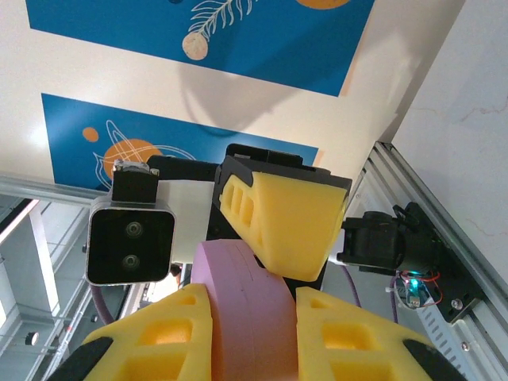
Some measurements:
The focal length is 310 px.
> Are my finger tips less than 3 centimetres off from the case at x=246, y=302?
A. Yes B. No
A
